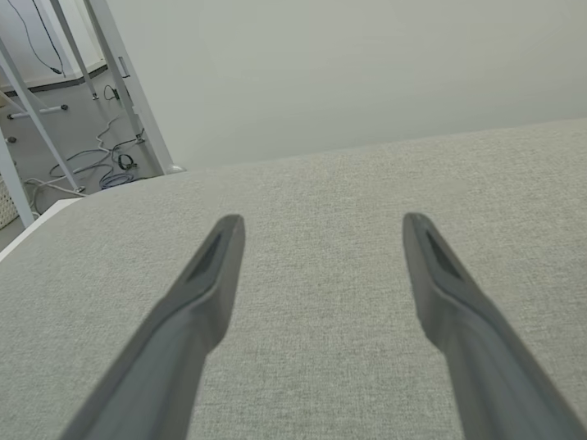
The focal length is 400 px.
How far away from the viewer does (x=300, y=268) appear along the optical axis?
0.943 feet

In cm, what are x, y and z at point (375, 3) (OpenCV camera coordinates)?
(11.6, -30.9, 54.9)

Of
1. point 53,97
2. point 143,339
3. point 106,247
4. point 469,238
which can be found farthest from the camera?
point 53,97

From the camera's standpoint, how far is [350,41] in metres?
0.59

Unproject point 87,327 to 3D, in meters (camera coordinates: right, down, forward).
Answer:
(-0.146, 0.076, 0.292)

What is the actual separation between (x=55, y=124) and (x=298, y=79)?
216.8 cm

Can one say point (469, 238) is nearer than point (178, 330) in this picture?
No

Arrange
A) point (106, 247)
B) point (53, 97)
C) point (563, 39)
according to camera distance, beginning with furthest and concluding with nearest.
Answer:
point (53, 97) → point (563, 39) → point (106, 247)

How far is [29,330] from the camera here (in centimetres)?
30.7

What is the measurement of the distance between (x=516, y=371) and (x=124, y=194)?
0.48m

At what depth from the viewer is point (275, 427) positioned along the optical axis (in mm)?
206

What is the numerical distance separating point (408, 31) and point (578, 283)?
1.511ft

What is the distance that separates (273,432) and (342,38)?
0.55 m

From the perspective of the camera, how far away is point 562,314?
213mm

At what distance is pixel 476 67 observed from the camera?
0.58m

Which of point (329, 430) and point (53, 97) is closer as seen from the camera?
point (329, 430)

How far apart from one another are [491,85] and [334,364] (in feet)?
1.77

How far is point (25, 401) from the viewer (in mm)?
254

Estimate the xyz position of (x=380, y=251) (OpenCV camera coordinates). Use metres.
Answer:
(0.062, 0.022, 0.283)

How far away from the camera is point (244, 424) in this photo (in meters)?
0.21

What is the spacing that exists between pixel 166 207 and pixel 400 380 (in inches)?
11.47

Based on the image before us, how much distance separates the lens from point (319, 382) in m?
0.22

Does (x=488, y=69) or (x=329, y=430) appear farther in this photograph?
(x=488, y=69)
